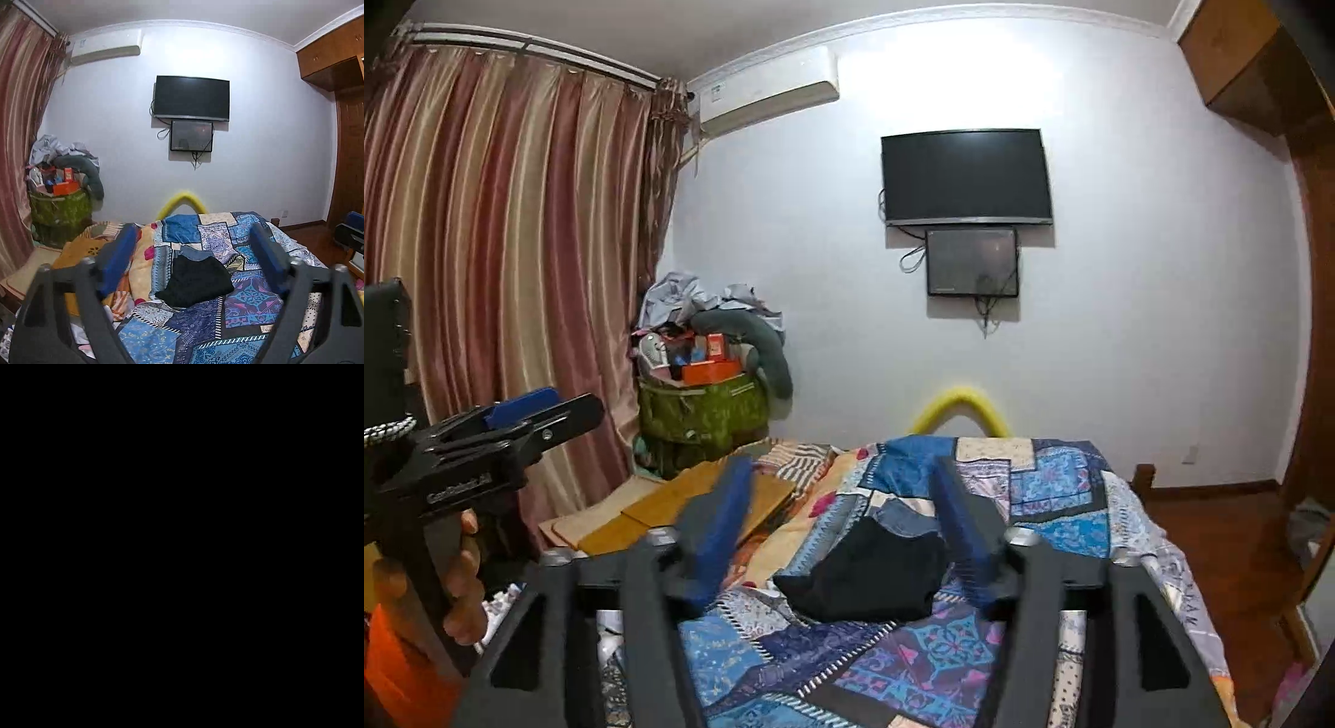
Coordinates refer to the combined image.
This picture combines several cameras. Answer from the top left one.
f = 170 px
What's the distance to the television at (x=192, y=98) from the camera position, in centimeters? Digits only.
150.3

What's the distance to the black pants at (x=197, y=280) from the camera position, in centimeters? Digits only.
54.5

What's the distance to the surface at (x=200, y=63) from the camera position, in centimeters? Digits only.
148.6

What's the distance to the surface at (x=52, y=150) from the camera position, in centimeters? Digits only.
134.7

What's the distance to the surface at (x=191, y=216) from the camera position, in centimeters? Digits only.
103.6

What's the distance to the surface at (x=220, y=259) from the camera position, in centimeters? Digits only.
74.0

